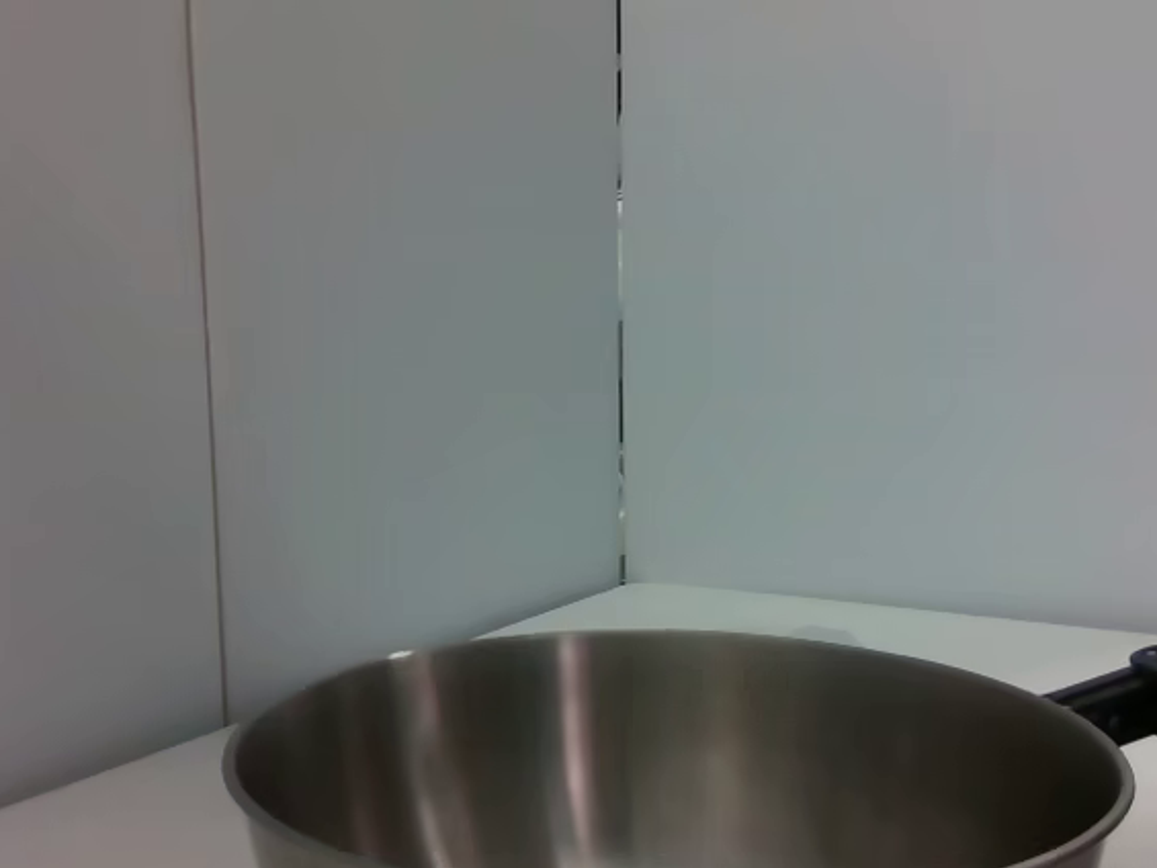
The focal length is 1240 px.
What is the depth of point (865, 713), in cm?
37.3
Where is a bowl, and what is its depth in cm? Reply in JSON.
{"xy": [678, 809], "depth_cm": 39.9}
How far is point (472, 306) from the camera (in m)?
0.77
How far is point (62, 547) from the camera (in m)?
0.55
